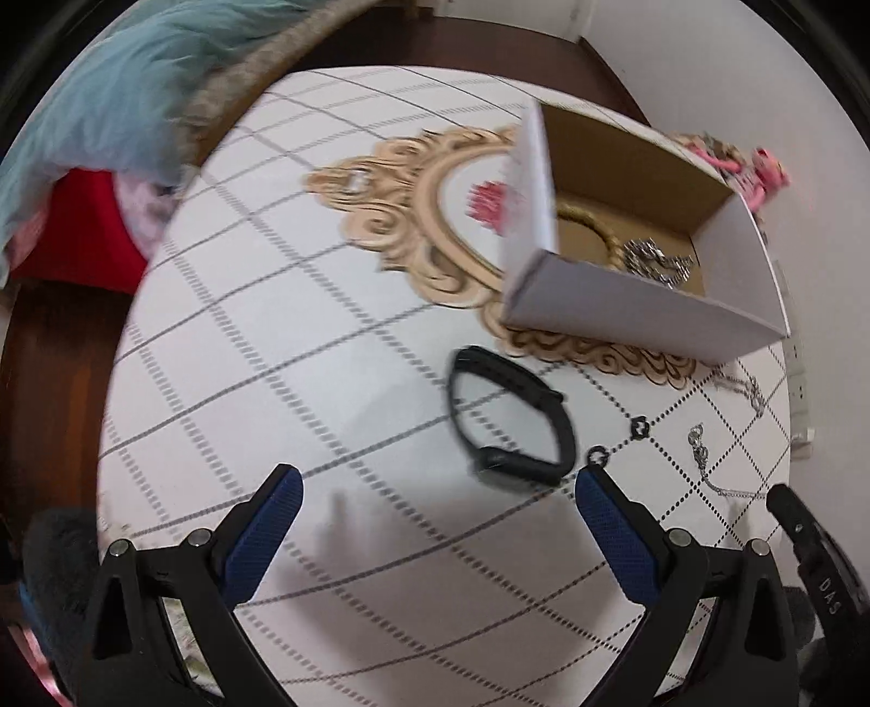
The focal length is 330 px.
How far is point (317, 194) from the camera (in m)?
0.191
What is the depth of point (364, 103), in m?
0.223
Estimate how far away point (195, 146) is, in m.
0.278
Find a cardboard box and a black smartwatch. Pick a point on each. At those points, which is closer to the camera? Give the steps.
Cardboard box: at (560, 285), depth ≈ 12.6 cm
Black smartwatch: at (472, 359), depth ≈ 16.2 cm
Comparison: 12.6 < 16.2
Closer to the camera: cardboard box
